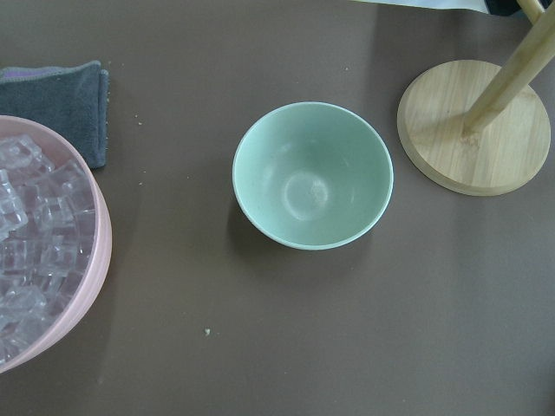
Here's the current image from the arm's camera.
In this image, the depth of the point at (484, 250) is roughly 0.370m.
The point at (227, 368) sits 0.341m from the camera.
The straight-line distance between the point at (484, 250) and the point at (373, 393) is 0.164m.
The point at (150, 158) is more remote from the camera than the point at (323, 380) by 0.068m.
Seen from the camera, the point at (373, 393) lies at a depth of 0.333m.
In the real scene, the point at (224, 309) and the point at (140, 117) are separated by 0.218m, point to point.
The point at (140, 117) appears at a camera distance of 0.420m.
The point at (224, 309) appears at a camera distance of 0.357m.
